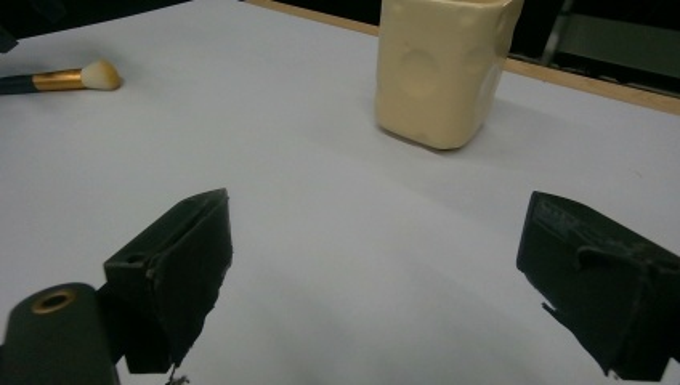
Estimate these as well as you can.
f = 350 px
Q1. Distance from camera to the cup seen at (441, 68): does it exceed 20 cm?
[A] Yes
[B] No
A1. A

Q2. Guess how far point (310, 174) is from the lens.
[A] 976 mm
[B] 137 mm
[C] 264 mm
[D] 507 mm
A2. C

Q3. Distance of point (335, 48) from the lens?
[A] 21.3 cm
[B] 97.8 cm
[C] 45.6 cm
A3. C

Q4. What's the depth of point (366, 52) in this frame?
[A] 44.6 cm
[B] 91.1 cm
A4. A

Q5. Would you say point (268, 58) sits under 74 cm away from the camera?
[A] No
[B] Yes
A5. B

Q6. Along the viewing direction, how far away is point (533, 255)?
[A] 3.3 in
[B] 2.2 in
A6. A

